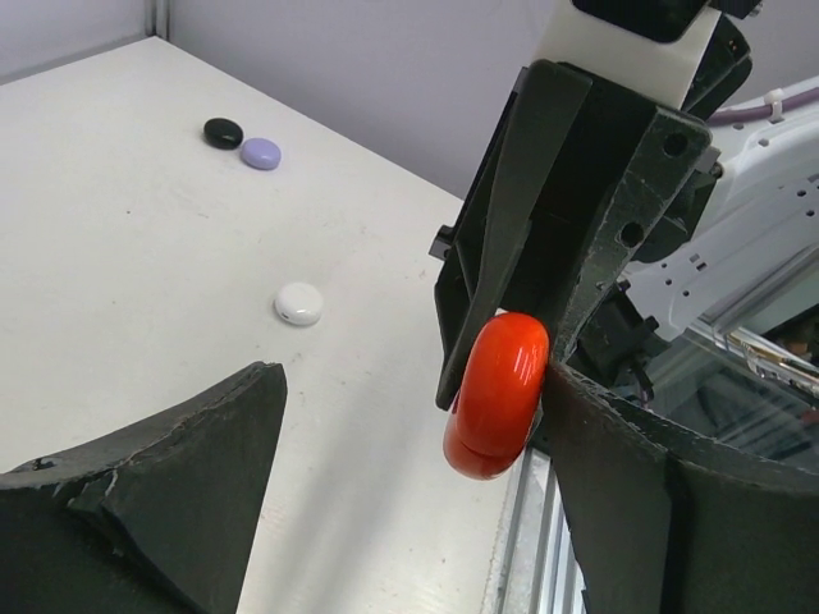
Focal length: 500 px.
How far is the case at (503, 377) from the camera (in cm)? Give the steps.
True span ≈ 4.8 cm
Endpoints: (474, 477), (523, 313)
Span in pixels = √((523 − 474)² + (477 − 313)²) = 171 px
Depth = focal length × true span / span in pixels = 500 × 4.8 / 171 = 14.0 cm
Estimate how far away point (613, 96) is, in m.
0.174
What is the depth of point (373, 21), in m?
0.690
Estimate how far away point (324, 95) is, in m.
0.778
